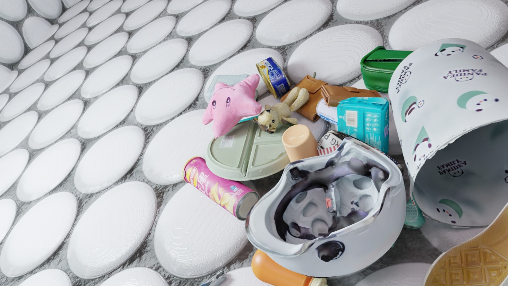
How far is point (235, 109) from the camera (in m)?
0.858
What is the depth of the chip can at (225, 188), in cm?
83.0
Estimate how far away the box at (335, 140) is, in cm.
69.8
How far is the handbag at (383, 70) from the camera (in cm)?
85.4
